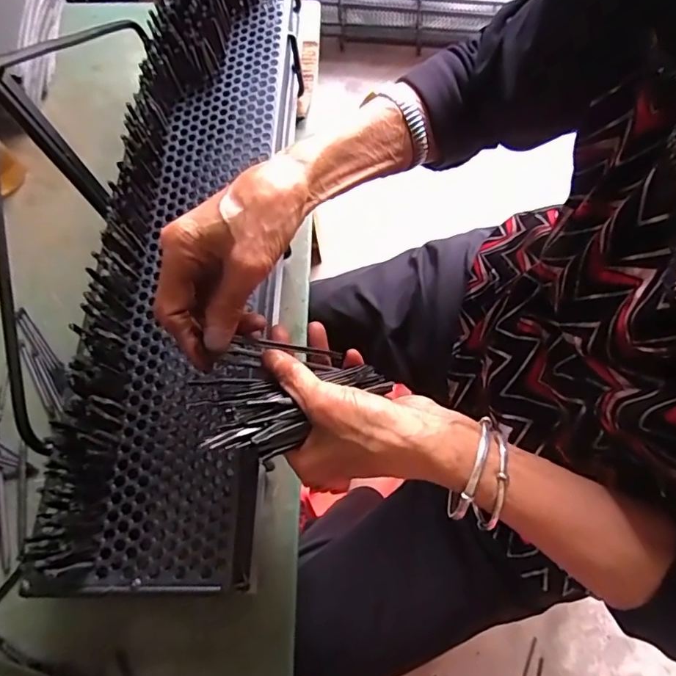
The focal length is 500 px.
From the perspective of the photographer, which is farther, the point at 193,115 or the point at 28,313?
the point at 28,313

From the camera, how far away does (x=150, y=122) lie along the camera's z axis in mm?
479

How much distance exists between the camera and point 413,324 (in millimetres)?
557

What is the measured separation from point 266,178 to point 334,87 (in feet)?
4.018

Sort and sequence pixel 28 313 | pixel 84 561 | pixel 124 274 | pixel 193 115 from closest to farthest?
pixel 84 561 → pixel 124 274 → pixel 193 115 → pixel 28 313

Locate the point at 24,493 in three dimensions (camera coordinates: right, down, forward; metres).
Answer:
(-0.274, 0.137, 0.473)

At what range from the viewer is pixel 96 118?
614 millimetres

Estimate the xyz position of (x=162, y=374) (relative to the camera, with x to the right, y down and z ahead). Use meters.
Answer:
(-0.135, 0.028, 0.406)

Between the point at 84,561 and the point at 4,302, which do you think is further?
the point at 4,302

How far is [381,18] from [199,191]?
118.4 cm

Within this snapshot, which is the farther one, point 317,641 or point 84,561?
point 317,641

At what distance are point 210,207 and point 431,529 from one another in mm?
396

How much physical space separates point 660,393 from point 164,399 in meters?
0.338

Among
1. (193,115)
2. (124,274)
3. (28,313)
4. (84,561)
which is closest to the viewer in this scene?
(84,561)

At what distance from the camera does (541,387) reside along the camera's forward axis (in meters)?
0.393

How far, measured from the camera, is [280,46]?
0.497m

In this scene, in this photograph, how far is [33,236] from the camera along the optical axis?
56.3cm

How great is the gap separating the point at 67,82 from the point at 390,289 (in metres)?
0.469

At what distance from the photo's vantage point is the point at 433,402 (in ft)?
1.052

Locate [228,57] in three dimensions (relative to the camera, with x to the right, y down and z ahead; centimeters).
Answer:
(-10.7, -27.8, 50.2)

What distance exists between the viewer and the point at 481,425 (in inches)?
12.37

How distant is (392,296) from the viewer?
0.563 m

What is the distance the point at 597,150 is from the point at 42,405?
517 millimetres
